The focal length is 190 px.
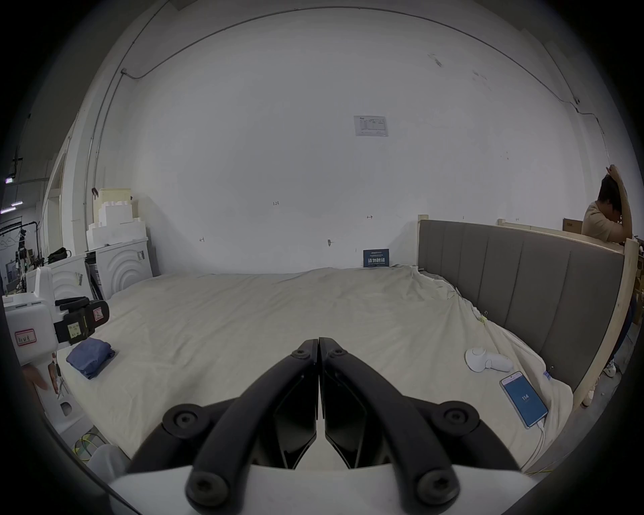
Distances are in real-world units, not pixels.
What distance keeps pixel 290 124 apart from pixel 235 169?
0.50 metres

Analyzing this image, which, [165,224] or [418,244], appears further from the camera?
[165,224]

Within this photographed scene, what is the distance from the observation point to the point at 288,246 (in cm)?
126.2

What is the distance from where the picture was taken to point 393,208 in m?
1.18

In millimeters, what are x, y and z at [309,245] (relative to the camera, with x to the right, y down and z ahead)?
(-83, -80, 1254)

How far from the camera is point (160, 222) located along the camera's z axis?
4.199ft

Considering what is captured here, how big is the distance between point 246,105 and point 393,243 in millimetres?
1494

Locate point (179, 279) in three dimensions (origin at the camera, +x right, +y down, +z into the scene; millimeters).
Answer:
(-1011, 152, 1106)

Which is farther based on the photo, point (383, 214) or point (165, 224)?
point (165, 224)

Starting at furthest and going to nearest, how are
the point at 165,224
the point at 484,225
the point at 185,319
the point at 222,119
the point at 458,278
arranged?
the point at 165,224 > the point at 222,119 > the point at 458,278 > the point at 185,319 > the point at 484,225

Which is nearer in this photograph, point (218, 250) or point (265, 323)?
point (265, 323)

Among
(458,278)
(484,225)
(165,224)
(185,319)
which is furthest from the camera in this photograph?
(165,224)

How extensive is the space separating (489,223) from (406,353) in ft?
4.76

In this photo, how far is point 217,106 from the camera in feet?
3.45

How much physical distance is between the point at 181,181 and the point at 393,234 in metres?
1.69

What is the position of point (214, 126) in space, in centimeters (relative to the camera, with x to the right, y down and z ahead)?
(-83.8, -101.9, 109.6)

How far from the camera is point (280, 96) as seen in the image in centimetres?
103.3

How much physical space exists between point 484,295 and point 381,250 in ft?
2.58

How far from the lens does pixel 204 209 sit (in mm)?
1239

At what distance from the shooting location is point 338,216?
3.960 ft

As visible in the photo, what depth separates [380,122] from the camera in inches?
41.40

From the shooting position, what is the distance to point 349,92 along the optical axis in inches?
39.66

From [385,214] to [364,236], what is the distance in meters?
0.21
